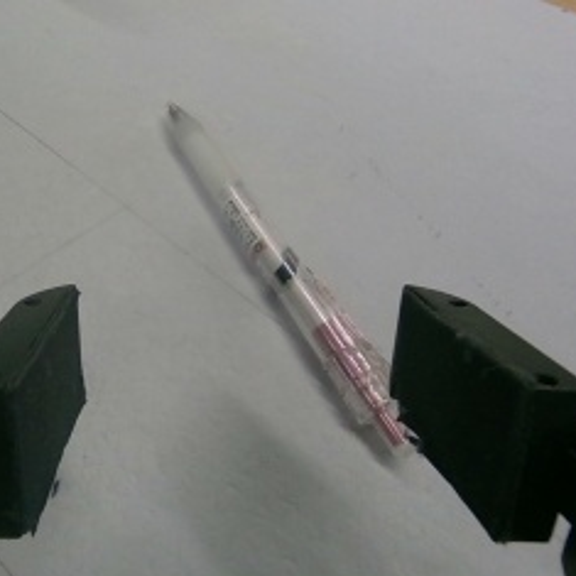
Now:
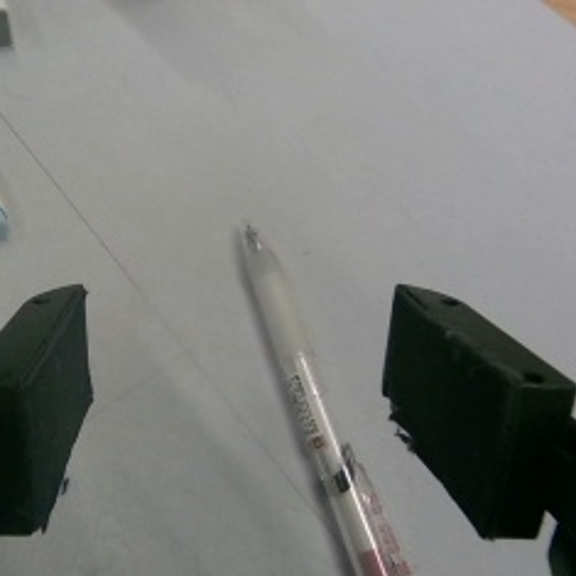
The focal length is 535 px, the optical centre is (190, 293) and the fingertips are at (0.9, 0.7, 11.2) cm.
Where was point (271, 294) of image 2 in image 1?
[198, 149]
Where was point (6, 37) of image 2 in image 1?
out of view
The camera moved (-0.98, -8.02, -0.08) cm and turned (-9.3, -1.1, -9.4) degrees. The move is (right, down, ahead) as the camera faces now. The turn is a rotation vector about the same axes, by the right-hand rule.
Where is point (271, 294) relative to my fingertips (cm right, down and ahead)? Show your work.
In image 1: (198, 149)
Lens distortion: small
With the camera's turn undone = (198, 149) rotated by (9.3, 1.1, 9.4) degrees = (241, 55)
Disparity in y = 55 - 294 = -239 px
Pixels from centre = 55 - 293 = -238 px
Depth = (focal length * move down - pixels from centre * move ahead) / disparity = (535 * (-8.02) - (-238) * (-0.08)) / (-239) = (-4290.7 - 19.04) / (-239) = -4309.74 / (-239) = 18.0 cm
Right of the camera = (x - centre x) * depth / focal length = (271 - 190) * 18.0 / 535 = 2.7 cm
Down from the camera = (y - centre y) * depth / focal length = (294 - 293) * 18.0 / 535 = 0.0 cm
From the fingertips = (right, down, depth) - fingertips = (2.7, 0.0, 18.0) - (0.9, 0.7, 11.2) = (1.8, -0.7, 6.8) cm
Between the fingers? no
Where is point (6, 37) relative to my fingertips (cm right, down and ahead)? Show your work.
In image 1: out of view, so can't triangulate
Depth: about 21.9 cm
Right of the camera = (x - centre x) * depth / focal length = (6 - 190) * 21.9 / 535 = -7.5 cm
Down from the camera = (y - centre y) * depth / focal length = (37 - 293) * 21.9 / 535 = -10.5 cm
From the fingertips = (right, down, depth) - fingertips = (-7.5, -10.5, 21.9) - (0.9, 0.7, 11.2) = (-8.4, -11.2, 10.7) cm
Between the fingers? no
